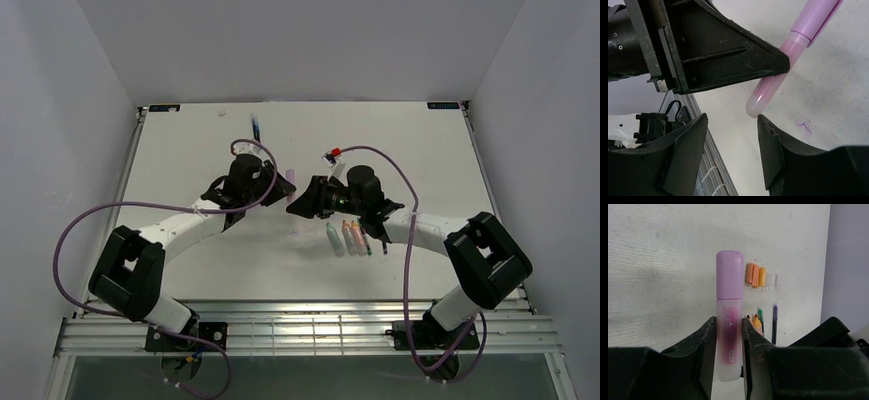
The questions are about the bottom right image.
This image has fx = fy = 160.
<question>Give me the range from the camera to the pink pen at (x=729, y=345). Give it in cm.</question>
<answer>~14.3 centimeters</answer>
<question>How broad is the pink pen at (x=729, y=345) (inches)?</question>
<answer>~0.9 inches</answer>
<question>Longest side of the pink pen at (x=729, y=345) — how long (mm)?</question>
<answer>~118 millimeters</answer>
